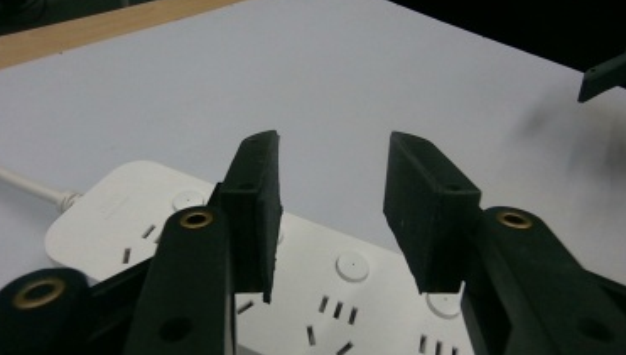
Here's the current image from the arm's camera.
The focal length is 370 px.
Give me the depth of the strip near x=348, y=306. Report lengths in centimeters. Leave out the unit.
Answer:
15.4
Give me the depth of the point at x=339, y=132. Report lengths in centimeters. Leave out the unit.
Answer:
29.3
Give me the depth of the point at x=66, y=24. Report lengths in centimeters. Leave out the unit.
Answer:
38.5
Give me the depth of the point at x=483, y=223. Report lengths in centimeters. Leave out the unit.
Answer:
7.7
